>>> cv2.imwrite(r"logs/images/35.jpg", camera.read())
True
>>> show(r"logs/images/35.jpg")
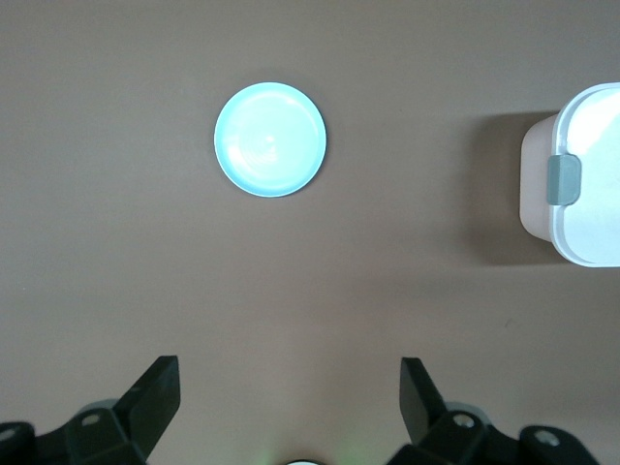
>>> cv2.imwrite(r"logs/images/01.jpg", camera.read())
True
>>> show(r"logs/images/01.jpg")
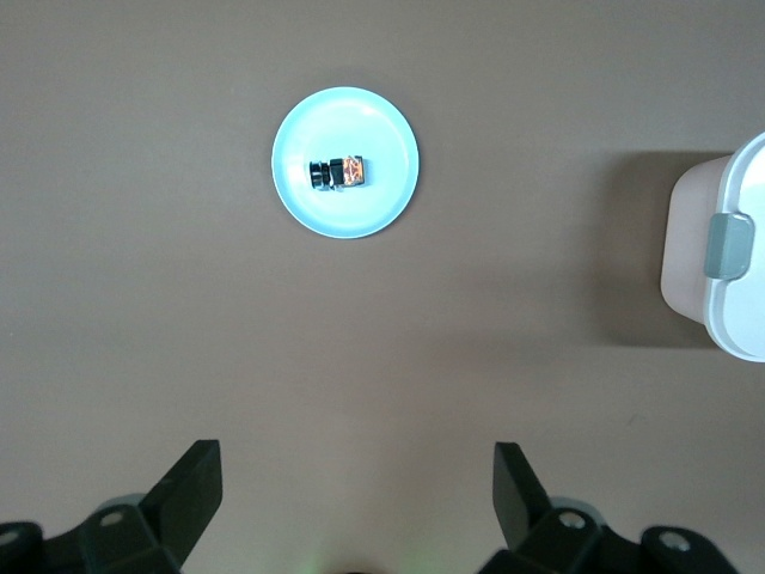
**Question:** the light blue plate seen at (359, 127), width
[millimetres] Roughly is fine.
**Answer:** roughly 185 mm

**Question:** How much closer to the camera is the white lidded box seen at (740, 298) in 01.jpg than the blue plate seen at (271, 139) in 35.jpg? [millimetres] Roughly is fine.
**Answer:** 168 mm

